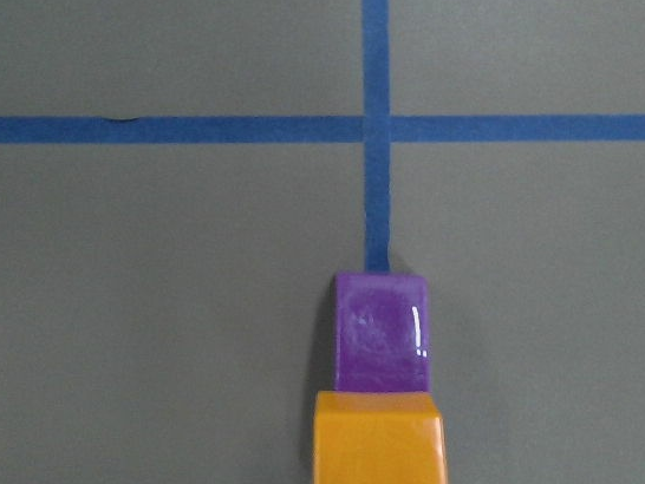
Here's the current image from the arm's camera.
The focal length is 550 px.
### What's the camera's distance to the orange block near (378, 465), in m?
about 0.14 m

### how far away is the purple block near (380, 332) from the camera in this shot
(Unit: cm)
about 19 cm

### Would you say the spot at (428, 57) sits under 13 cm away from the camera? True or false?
false

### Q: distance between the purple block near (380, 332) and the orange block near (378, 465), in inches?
about 2 in

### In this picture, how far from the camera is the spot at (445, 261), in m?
about 0.21 m

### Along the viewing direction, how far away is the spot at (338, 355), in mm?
about 191 mm

